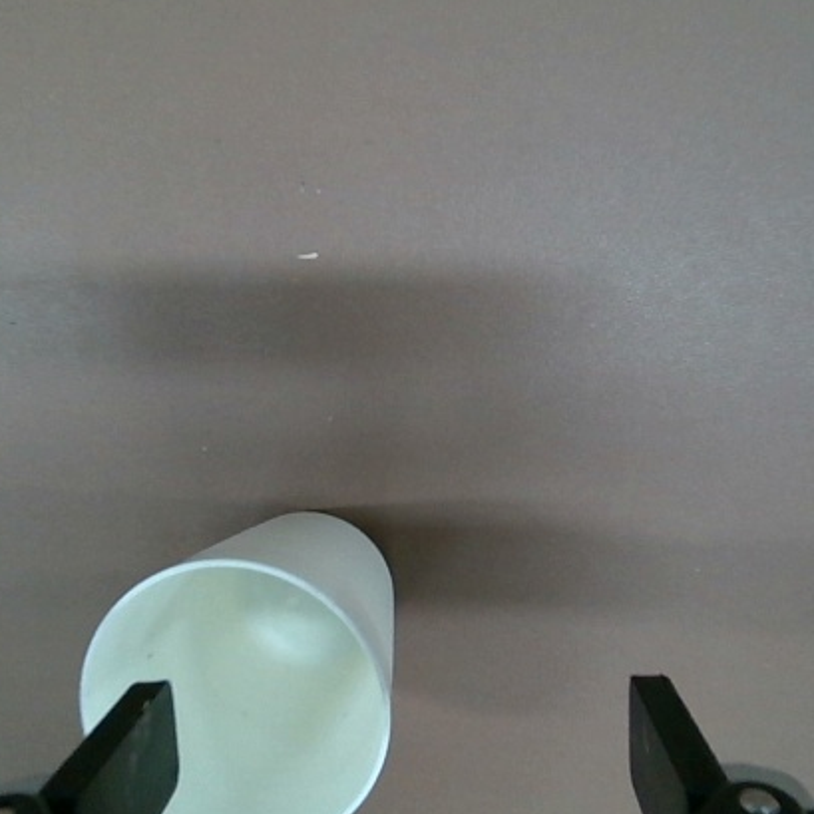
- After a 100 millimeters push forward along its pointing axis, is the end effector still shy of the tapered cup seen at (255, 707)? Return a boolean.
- false
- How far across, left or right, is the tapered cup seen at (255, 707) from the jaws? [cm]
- 4.9 centimeters left or so.
